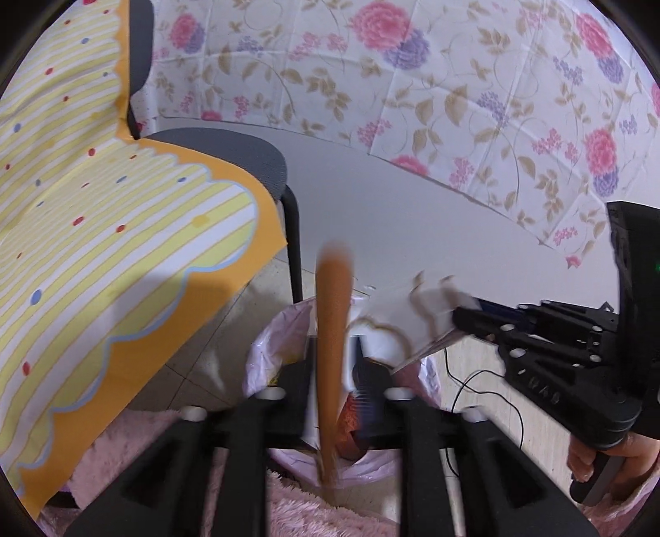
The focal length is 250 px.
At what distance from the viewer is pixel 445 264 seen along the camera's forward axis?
0.59 meters

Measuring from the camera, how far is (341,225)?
0.62 m

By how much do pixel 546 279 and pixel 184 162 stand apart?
78.8 centimetres

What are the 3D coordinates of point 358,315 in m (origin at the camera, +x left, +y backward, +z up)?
(-0.019, -0.183, -0.025)

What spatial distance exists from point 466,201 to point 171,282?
0.53 metres

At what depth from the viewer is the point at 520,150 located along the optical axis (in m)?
0.34

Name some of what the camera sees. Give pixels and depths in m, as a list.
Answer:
- floral plastic sheet (413, 83): 0.333 m

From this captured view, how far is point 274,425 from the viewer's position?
0.07m

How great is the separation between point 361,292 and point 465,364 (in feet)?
1.32

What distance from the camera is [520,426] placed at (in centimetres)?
55.7

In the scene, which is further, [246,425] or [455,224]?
[455,224]

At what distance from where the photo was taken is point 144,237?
6.01 inches

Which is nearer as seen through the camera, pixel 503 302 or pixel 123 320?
pixel 123 320

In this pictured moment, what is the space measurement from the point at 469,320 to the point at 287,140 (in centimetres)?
52.2

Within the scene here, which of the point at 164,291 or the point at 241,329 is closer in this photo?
the point at 164,291

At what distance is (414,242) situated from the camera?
1.901 ft

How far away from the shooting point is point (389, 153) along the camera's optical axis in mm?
452

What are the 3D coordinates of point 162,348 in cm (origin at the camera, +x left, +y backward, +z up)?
(11.4, -14.0, -4.5)
